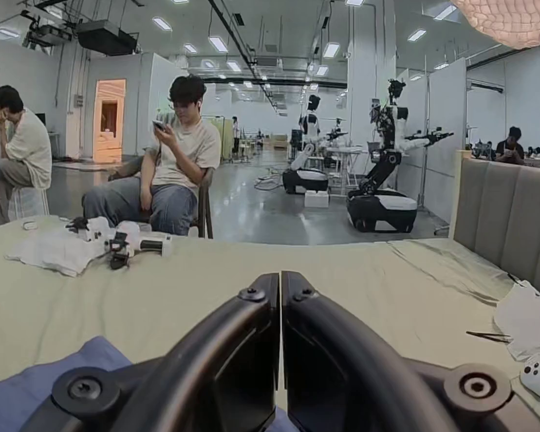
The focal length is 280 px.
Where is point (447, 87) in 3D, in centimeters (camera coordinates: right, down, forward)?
(195.5, -131.0, 236.9)

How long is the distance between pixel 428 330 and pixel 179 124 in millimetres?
1652

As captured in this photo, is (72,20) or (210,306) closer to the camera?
(210,306)

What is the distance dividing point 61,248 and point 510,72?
9408 millimetres

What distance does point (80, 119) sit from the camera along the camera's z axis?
627.9 centimetres

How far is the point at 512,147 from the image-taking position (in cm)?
300.5

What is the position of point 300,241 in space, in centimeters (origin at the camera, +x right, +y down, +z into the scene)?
(26.2, 22.7, 244.0)

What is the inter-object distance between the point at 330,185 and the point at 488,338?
162.19 inches

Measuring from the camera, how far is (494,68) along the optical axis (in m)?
5.522

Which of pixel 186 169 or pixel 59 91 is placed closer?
pixel 186 169

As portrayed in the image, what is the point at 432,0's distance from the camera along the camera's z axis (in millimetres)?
4766

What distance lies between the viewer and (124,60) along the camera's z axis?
6.007 metres

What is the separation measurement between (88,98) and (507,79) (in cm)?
1203.2

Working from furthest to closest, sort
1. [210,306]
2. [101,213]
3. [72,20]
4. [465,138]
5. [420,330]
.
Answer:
[72,20] > [465,138] > [101,213] > [210,306] > [420,330]

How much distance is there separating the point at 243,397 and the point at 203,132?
1.709 metres

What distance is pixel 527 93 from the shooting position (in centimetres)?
463.6

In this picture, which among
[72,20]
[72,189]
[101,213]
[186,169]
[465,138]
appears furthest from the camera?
[72,20]

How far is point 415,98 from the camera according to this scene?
3.286 meters

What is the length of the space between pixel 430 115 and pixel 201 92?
2.818 m

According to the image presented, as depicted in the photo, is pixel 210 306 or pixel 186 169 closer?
pixel 210 306

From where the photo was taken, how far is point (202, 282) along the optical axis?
775 mm

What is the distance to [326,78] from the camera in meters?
6.792

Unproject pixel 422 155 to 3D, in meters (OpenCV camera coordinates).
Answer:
(2.020, -0.724, 3.224)
